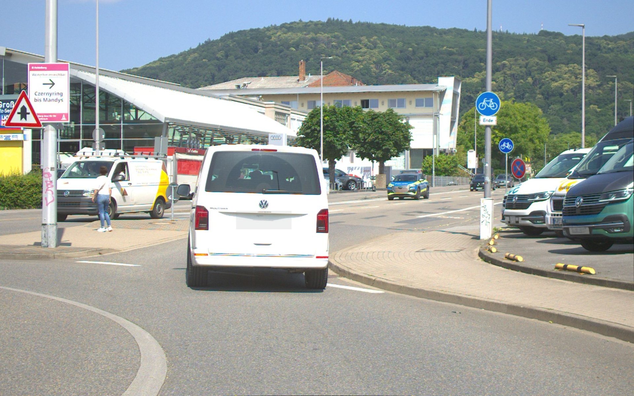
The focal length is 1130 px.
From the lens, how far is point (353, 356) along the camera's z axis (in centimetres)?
968

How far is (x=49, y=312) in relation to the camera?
11.7 metres

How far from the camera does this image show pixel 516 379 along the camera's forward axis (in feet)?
28.6

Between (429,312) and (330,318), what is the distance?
1.54 metres

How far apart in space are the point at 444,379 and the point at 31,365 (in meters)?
3.11

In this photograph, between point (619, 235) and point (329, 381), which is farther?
point (619, 235)

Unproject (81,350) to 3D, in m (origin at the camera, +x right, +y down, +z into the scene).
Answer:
(-1.89, 1.26, 9.16)

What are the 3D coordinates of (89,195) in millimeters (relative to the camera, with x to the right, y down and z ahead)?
(-6625, 35, 33261)

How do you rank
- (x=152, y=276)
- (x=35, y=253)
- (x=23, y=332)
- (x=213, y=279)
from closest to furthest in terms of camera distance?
(x=23, y=332), (x=213, y=279), (x=152, y=276), (x=35, y=253)

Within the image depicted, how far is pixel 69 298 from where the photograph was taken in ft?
44.2

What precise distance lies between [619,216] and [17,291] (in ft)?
30.7

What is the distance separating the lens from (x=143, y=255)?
73.2ft

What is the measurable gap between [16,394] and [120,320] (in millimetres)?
3723

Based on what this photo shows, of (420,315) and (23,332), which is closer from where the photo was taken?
(23,332)

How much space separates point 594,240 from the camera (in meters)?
19.2

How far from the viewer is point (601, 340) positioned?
36.1 feet

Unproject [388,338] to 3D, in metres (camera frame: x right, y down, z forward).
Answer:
(0.70, 1.37, 10.84)

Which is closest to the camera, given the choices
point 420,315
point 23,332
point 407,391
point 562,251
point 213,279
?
point 407,391

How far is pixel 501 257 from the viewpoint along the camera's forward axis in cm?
1905

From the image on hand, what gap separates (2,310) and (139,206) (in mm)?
22942

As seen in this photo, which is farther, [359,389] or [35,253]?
[35,253]

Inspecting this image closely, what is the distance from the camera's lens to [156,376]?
8.03 m

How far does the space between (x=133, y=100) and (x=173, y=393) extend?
67379mm
